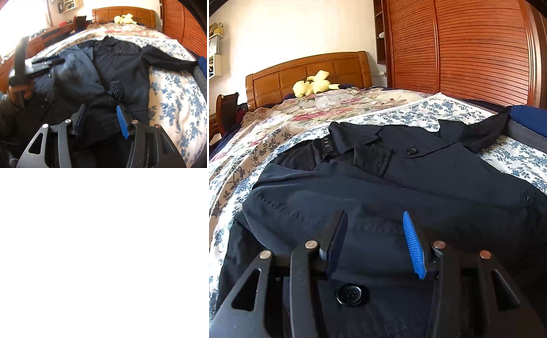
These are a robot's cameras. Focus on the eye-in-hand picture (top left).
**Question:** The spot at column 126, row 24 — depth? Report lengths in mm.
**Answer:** Its depth is about 1092 mm.

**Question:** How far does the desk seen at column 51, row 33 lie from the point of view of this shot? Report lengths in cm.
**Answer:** About 106.0 cm from the camera.

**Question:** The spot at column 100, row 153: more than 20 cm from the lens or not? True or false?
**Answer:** False.

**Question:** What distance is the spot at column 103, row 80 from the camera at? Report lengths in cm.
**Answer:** Estimated at 19.2 cm.

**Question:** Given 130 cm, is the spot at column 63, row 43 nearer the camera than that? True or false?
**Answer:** True.

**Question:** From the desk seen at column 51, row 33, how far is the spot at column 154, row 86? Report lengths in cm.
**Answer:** roughly 171.8 cm

